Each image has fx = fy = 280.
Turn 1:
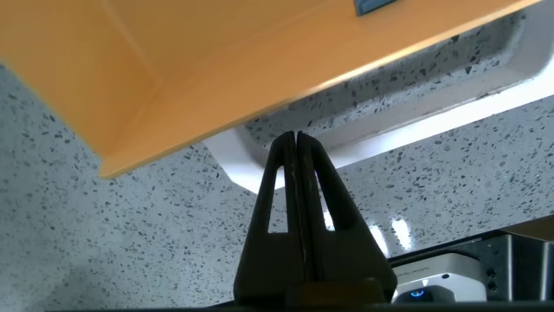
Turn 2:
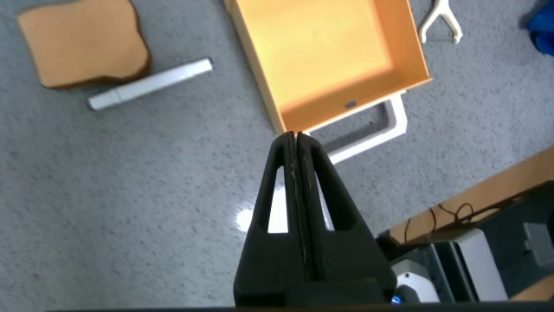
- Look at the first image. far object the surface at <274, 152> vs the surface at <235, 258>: The surface at <235, 258>
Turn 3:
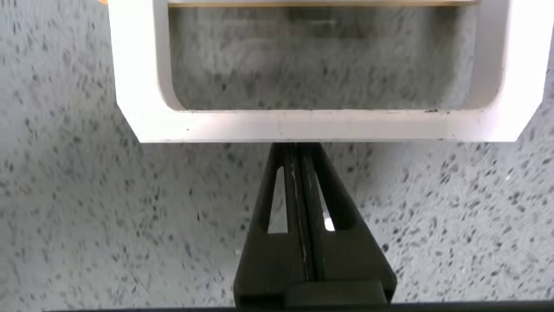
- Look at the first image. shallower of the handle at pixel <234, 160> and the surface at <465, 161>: The handle at pixel <234, 160>
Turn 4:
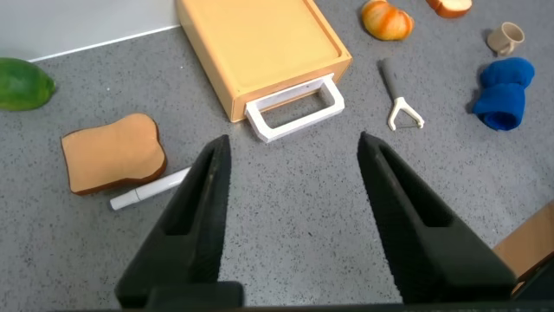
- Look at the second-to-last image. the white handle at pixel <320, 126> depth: 3.8 inches
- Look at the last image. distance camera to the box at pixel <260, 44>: 15.3 inches
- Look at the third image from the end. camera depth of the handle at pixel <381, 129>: 15.6 inches
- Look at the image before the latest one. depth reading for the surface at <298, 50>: 5.2 inches
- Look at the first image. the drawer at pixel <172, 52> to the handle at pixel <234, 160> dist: 2.2 inches
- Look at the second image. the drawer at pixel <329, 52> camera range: 14.5 inches
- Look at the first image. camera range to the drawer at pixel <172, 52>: 4.7 inches
